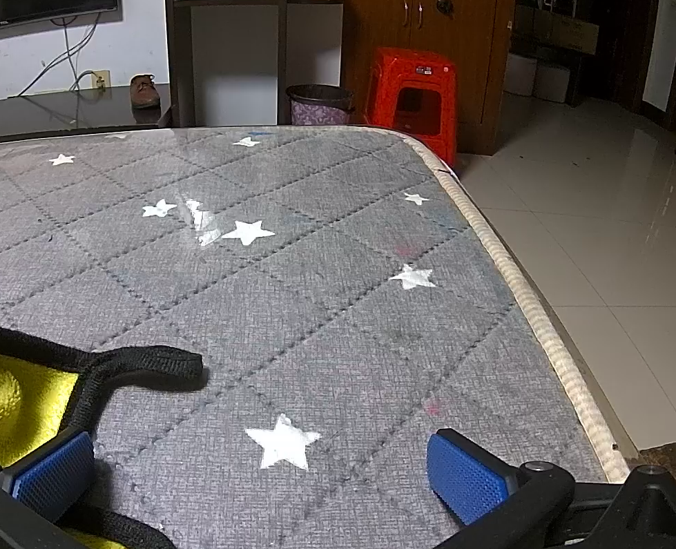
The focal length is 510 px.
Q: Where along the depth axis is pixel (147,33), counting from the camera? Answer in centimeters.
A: 184.8
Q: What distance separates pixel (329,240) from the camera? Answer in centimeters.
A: 24.7
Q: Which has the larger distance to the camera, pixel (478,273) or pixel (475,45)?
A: pixel (475,45)
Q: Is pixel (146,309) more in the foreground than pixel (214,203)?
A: yes
